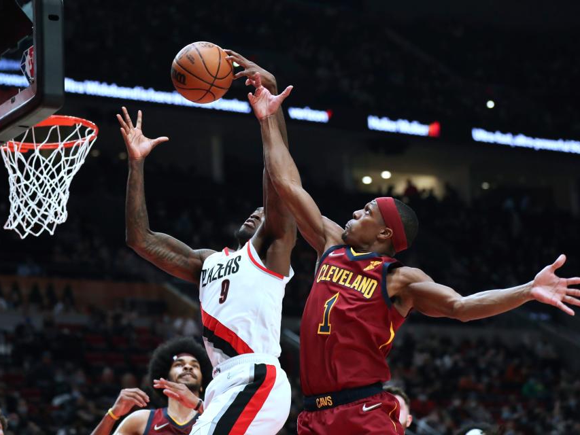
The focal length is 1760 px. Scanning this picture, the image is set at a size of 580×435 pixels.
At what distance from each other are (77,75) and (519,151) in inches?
630

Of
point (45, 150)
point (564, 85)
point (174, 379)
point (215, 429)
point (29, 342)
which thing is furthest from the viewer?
point (564, 85)

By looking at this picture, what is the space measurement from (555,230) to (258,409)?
41.5m

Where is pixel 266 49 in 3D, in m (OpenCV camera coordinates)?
(-0.65, -4.60, 48.45)

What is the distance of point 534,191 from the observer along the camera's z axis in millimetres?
56854

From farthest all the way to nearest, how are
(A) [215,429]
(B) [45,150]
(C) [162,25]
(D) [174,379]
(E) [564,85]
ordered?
(E) [564,85]
(C) [162,25]
(B) [45,150]
(D) [174,379]
(A) [215,429]

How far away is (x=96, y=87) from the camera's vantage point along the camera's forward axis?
37.2 meters

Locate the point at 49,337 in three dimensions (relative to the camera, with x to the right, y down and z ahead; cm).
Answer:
(-387, 193, 2834)

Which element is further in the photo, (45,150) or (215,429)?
(45,150)

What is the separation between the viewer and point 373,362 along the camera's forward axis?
824 centimetres

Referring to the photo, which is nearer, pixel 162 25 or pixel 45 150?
pixel 45 150

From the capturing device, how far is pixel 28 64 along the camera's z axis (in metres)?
9.90

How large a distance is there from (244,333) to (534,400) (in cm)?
2550

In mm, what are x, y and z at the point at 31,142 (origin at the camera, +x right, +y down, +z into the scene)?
(-2049, -596, 13972)

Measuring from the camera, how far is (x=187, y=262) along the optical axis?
10.2 m

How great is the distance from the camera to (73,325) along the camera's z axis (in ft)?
102

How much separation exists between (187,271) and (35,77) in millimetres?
1489

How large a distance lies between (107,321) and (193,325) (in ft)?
5.65

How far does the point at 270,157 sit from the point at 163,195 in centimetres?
3337

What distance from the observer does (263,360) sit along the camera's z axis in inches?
354

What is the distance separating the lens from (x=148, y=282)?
3569cm

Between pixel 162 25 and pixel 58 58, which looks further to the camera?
pixel 162 25

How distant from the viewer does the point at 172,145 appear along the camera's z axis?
47.3 metres
